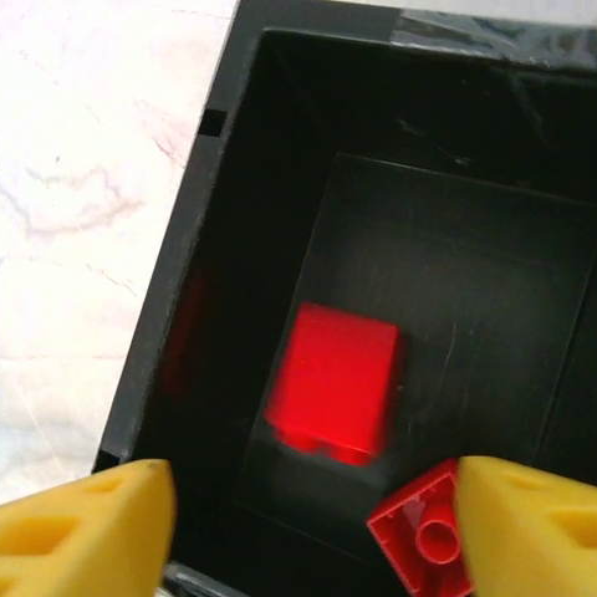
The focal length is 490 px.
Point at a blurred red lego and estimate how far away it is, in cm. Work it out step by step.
Location: (333, 379)
Edge pixels: (279, 370), (389, 399)
Apparent size = √((389 − 279)² + (399 − 370)²) = 114 px
Actual size ≈ 3.4 cm
Depth = focal length × actual size / apparent size = 490 × 3.4 / 114 = 14.6 cm
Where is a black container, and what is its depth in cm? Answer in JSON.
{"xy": [193, 261], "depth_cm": 12.1}
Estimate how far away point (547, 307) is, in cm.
16.4
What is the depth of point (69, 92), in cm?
23.7
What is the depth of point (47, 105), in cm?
24.0
